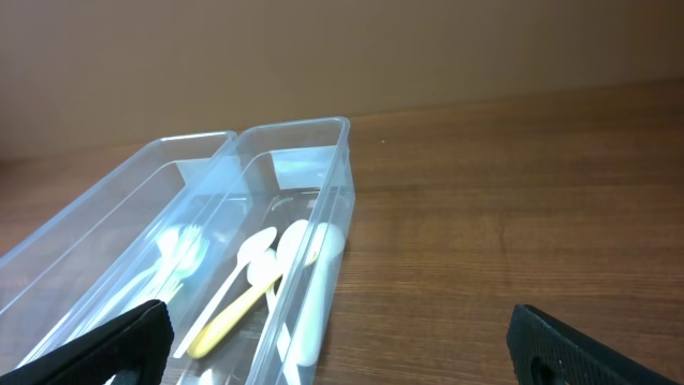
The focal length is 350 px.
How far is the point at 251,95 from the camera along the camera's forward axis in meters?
0.638

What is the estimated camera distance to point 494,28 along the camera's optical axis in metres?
0.508

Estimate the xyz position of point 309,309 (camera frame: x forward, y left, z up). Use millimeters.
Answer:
(247, 23, -83)

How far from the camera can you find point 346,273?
332 mm

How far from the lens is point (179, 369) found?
0.283 metres

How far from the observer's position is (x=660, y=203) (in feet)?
1.065

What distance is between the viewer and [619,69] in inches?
20.27

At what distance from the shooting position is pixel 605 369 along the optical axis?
0.204 ft

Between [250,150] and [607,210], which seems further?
[250,150]

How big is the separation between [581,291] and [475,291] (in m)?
0.078

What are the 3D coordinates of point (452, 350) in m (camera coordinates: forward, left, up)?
(0.253, -0.081, -0.115)

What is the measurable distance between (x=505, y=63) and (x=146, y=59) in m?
0.618

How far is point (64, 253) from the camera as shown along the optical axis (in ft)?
1.111

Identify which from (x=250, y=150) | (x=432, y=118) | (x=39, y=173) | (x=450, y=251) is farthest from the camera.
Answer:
(x=39, y=173)

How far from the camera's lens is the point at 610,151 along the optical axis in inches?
15.84

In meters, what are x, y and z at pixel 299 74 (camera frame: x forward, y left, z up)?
(0.600, 0.074, 0.203)

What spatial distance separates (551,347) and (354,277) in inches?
10.08

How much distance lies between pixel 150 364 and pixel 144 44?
0.680 m

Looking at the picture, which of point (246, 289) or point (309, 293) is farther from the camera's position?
point (246, 289)

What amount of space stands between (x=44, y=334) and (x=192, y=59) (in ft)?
1.545

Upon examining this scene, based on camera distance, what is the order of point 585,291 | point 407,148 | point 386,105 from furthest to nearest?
point 386,105 > point 407,148 > point 585,291

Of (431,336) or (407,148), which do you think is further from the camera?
(407,148)

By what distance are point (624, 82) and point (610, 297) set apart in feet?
1.385
